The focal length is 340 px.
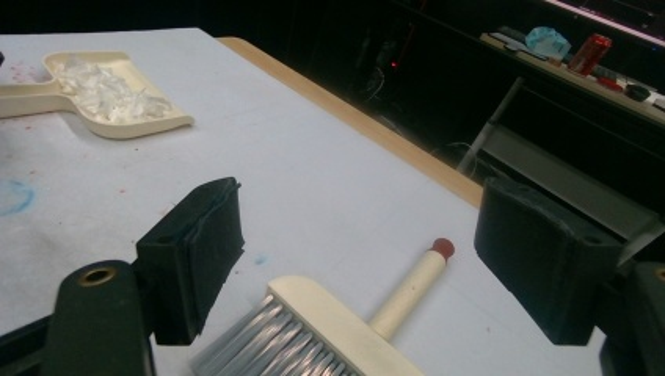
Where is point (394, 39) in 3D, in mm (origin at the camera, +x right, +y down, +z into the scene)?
(354, -839, 1927)

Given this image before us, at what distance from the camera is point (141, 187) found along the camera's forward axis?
1.018 feet

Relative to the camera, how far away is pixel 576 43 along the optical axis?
1.381 m

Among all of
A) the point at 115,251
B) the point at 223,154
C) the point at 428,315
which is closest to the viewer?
the point at 115,251

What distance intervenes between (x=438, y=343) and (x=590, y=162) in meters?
1.527

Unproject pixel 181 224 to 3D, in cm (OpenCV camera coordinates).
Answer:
(-3.2, 0.8, 7.1)

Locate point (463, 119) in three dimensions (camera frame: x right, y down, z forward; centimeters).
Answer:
(67.0, -34.6, 173.5)

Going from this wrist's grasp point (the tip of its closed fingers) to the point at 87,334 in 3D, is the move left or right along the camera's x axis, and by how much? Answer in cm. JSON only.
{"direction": "left", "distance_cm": 4.5}

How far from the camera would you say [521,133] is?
5.041ft

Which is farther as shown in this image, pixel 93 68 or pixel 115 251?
pixel 93 68

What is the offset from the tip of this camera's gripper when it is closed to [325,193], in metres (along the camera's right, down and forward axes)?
(-0.016, 0.000, 0.266)

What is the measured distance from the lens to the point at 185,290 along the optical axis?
0.223 ft

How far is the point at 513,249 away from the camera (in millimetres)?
83

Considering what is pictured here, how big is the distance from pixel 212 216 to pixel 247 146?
0.336 meters

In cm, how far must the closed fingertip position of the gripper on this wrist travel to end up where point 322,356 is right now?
15.4

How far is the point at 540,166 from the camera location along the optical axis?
5.032 feet

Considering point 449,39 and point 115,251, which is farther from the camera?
point 449,39

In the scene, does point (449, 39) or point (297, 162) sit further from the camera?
point (449, 39)

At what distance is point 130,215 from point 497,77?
1.650 meters

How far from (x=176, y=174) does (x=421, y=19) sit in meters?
1.022

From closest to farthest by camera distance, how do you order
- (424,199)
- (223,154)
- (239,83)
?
(223,154)
(424,199)
(239,83)

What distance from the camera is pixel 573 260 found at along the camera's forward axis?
67 millimetres

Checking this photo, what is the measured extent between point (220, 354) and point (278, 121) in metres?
0.322

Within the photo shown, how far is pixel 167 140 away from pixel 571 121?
157.5 cm

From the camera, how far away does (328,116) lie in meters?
0.518

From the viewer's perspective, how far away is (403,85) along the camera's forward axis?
6.704 ft

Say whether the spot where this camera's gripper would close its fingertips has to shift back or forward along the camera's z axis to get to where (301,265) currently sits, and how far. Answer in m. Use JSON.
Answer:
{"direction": "forward", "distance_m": 0.182}
